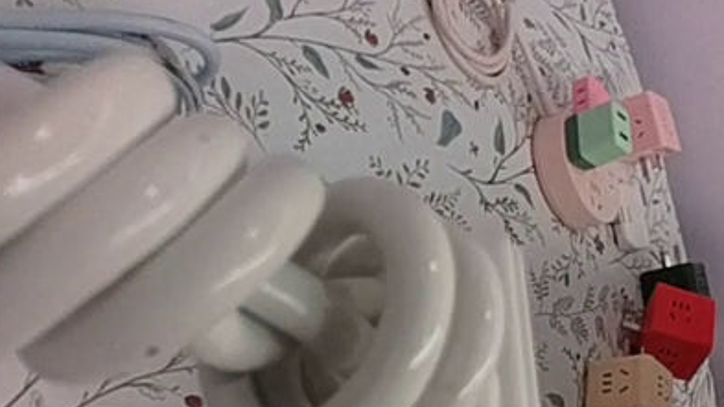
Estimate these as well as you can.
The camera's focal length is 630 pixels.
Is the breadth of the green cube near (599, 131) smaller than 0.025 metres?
nope

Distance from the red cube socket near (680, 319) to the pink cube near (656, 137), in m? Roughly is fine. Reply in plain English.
I get 0.19 metres.

